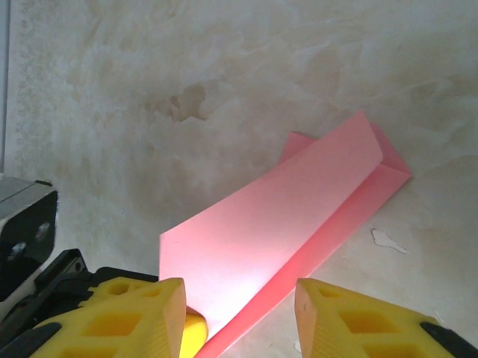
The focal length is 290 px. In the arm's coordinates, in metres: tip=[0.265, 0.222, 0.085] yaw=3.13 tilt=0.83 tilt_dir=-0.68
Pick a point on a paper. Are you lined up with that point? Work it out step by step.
Paper: at (240, 253)
Where the gripper would land, going straight down: (335, 253)
Offset right in the image ≈ -0.029 m
Offset up in the image ≈ 0.003 m
Image right, in the arm's axes = (cos(yaw), sin(yaw)) = (cos(3.13), sin(3.13)) = (-1.000, 0.012)
Image up, in the arm's axes = (-sin(yaw), cos(yaw)) = (-0.012, -1.000)
Move = offset right × image right + offset up × image up = -0.029 × (-1.000, 0.012) + 0.003 × (-0.012, -1.000) = (0.029, -0.003) m
Goal = tip + move = (0.265, 0.222) + (0.029, -0.003) = (0.294, 0.219) m
Length of the move = √(0.029² + (-0.003)²) = 0.029 m
Lined up (within 0.02 m)? 0.029 ≥ 0.02, so no
